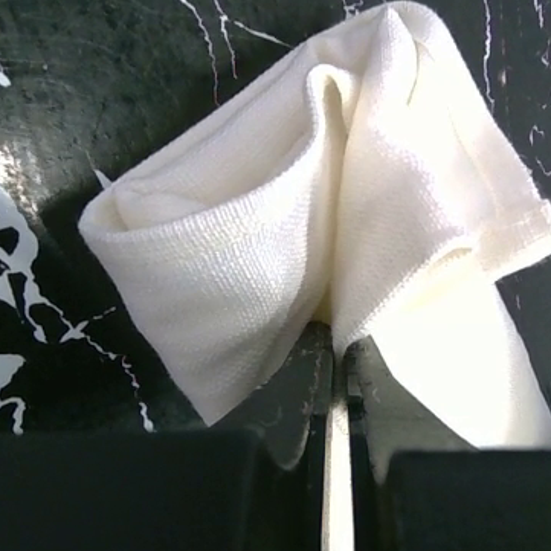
[request] Hey, is the hand aimed at the cloth @ (354,194) to within about 1.9 cm?
(1) Yes
(2) No
[reply] (2) No
[request] Please tell me the depth of the cloth @ (354,194) as seen from the camera.
(1) 11.8 cm
(2) 6.9 cm
(3) 20.3 cm
(4) 34.8 cm
[reply] (1) 11.8 cm
